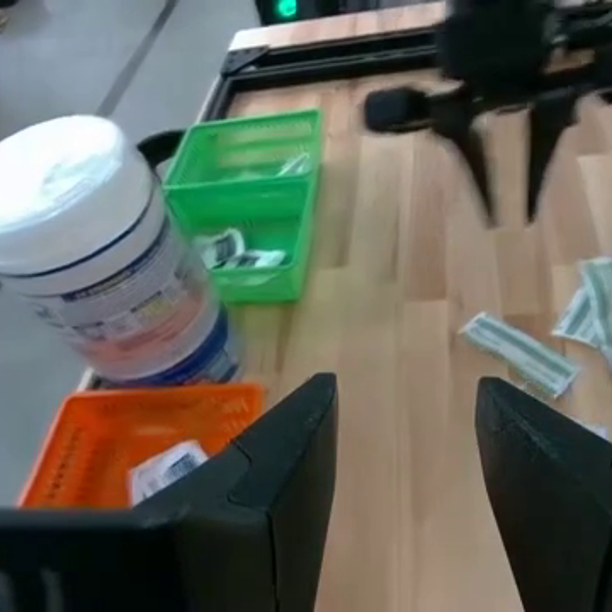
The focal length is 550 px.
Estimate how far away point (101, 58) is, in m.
3.149
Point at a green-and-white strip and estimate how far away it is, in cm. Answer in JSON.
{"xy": [543, 366], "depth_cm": 42.1}
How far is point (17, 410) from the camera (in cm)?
173.2
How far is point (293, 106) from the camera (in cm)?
73.6
